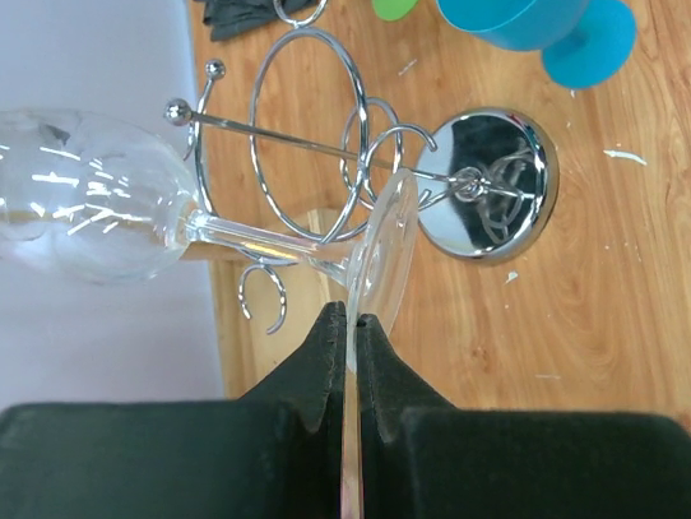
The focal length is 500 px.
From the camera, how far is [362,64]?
1.913 feet

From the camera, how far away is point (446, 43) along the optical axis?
50.4cm

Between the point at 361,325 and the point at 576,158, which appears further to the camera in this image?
the point at 576,158

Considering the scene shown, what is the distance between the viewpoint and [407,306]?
54.1 cm

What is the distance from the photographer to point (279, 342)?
681 millimetres

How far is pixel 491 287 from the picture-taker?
472mm

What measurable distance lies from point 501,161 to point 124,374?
0.568 m

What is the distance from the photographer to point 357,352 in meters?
0.108

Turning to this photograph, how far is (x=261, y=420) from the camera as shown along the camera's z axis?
0.035 meters

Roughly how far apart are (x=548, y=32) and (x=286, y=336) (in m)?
0.486

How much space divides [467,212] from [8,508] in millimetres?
459

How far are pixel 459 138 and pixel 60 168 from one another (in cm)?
37.8

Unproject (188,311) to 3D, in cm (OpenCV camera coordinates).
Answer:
(-24.5, 8.1, 77.9)

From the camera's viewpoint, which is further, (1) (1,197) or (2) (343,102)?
(2) (343,102)

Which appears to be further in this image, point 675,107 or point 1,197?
point 675,107

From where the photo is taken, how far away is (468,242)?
46.5cm

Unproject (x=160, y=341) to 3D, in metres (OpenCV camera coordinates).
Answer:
(-0.273, 0.120, 0.738)
